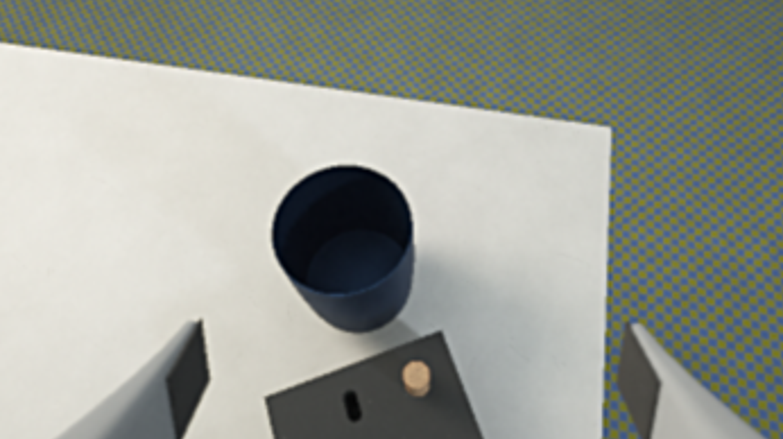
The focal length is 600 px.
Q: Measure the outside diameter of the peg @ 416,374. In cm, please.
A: approximately 1.8 cm
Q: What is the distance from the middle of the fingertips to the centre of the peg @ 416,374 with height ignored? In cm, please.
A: approximately 5.2 cm
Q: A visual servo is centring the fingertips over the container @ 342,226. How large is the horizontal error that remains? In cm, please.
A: approximately 17.2 cm
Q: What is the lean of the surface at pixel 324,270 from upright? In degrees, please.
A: approximately 89°
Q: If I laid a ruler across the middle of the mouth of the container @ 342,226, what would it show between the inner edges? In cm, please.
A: approximately 11.0 cm
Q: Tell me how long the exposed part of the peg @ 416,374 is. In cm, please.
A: approximately 3.6 cm
